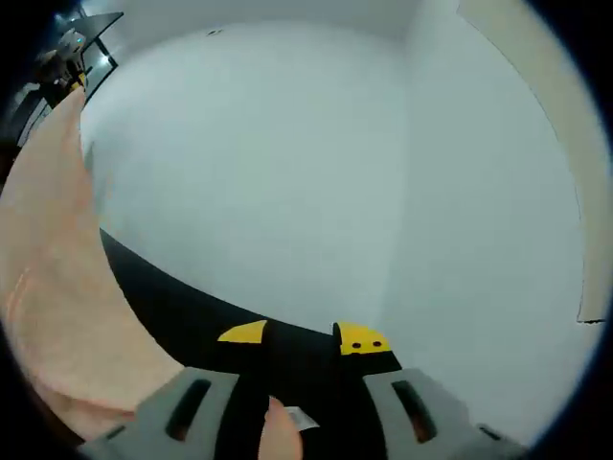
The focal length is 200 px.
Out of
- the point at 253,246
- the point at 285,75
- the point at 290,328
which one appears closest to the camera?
the point at 290,328

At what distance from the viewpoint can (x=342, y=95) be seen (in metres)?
0.662

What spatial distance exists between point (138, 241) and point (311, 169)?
68.9 cm

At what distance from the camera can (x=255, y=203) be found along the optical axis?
1.929 ft

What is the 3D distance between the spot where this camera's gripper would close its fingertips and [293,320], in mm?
447

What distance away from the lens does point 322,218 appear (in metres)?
0.580

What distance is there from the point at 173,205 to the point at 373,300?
71.3cm

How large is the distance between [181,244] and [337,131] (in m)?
0.645

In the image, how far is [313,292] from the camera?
542mm

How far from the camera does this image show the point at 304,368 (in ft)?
0.915

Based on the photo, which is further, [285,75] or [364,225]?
[285,75]

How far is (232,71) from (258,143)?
522 millimetres

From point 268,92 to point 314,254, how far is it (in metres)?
0.658

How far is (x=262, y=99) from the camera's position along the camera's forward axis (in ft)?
2.179

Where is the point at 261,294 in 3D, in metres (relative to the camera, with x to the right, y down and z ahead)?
(-0.123, 0.183, 0.540)

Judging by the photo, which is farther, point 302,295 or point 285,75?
point 285,75

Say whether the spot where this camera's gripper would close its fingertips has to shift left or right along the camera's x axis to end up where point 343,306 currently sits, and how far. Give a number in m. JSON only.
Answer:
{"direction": "right", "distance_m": 0.095}

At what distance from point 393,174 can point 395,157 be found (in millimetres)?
67

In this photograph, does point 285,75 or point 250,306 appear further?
point 285,75

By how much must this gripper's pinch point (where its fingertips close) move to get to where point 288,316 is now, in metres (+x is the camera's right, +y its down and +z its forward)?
(-0.058, 0.188, 0.400)

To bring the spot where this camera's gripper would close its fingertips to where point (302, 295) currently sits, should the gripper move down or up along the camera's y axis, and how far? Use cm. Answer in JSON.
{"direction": "down", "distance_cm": 12.8}

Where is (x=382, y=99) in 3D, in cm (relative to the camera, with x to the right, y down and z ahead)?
(30.1, -51.1, 62.8)

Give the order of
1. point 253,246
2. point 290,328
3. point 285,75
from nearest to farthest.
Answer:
point 290,328
point 253,246
point 285,75

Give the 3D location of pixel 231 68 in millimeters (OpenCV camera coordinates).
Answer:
(-368, -800, 712)

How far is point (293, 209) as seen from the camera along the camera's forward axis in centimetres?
58.5

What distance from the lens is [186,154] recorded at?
623 mm

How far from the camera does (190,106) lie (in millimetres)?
670
